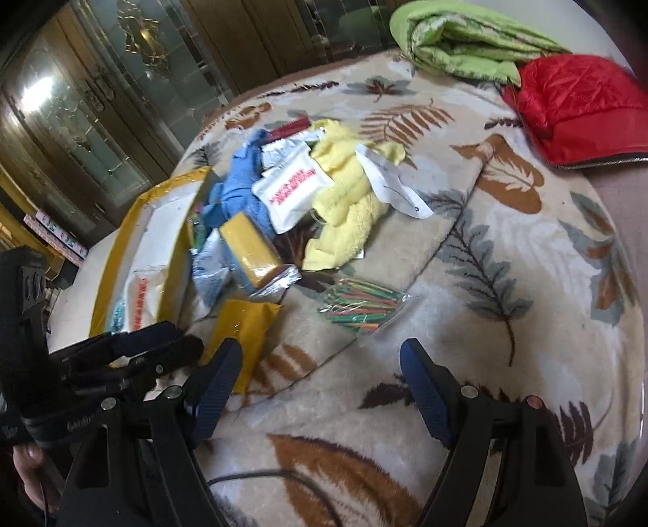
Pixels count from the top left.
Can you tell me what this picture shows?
Two black gripper arms reach over a bed with a leaf-patterned blanket, where a pile of cloths and small packets lies beside an open yellow-edged box, with green and red fabric items at the far side.
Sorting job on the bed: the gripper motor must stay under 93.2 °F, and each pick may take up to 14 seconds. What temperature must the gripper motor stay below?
93.2 °F
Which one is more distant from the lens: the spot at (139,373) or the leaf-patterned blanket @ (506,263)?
leaf-patterned blanket @ (506,263)
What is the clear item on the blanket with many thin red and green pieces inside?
It is a small transparent plastic packet holding a bunch of thin coloured sticks.
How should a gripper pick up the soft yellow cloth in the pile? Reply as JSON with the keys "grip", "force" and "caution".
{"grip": "pinch a raised fold of the cloth", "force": "light to moderate", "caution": "lift slowly so nearby packets are not dragged along"}
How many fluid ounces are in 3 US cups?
24 fluid ounces
